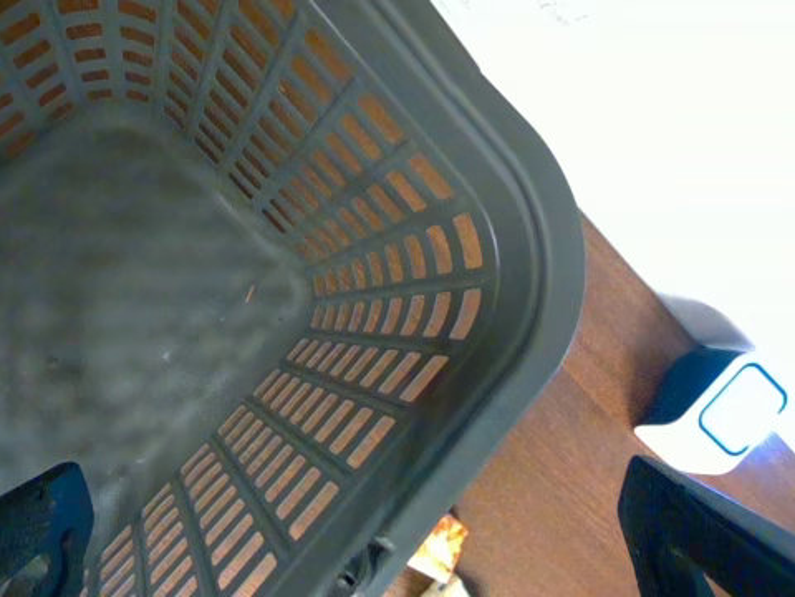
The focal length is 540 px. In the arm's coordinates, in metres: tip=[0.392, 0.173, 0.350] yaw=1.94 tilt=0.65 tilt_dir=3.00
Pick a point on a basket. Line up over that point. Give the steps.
Basket: pixel (204, 232)
Spot straight below the gripper: (203, 383)
Offset right in the image: about -0.004 m
Offset up in the image: about 0.115 m
Image right, in the arm's axes = (cos(yaw), sin(yaw)) = (cos(1.94), sin(1.94)) = (-0.361, 0.933)
Image up, in the arm's axes = (-sin(yaw), cos(yaw)) = (-0.933, -0.361)
Move = offset right * image right + offset up * image up = -0.004 * (-0.361, 0.933) + 0.115 * (-0.933, -0.361) = (-0.106, -0.045) m
New position = tip + move = (0.392, 0.173) + (-0.106, -0.045) = (0.286, 0.128) m
Distance to move = sqrt((-0.106)^2 + (-0.045)^2) = 0.115 m
Lined up before the move (within 0.02 m)? 0.115 >= 0.02, so no
